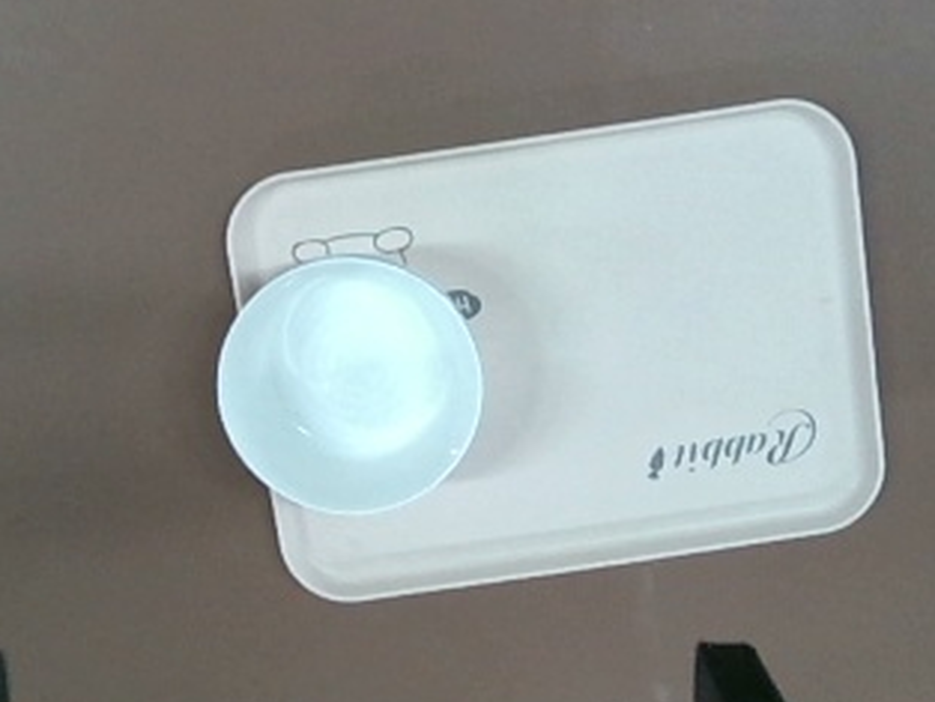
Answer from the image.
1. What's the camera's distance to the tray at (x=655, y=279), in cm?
56.9 centimetres.
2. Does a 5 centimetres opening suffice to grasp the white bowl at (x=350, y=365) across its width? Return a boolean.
False
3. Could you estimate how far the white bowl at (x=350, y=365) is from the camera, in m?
0.560 metres.
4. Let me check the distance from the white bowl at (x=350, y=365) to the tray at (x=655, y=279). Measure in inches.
6.1 inches.
